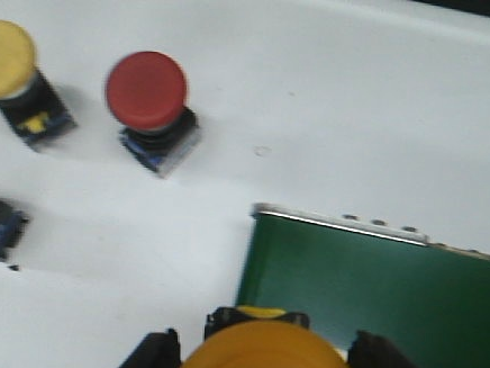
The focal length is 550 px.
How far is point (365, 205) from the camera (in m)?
0.325
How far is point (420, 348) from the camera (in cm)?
24.5
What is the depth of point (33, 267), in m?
0.310
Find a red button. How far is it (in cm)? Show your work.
Pixel: (146, 90)
Endpoints: (106, 91), (185, 91)
Size in the image = 185 - 106 = 79 px
Actual size ≈ 3.6 cm
Depth = focal length * actual size / size in the image = 550 * 3.6 / 79 = 25.1 cm
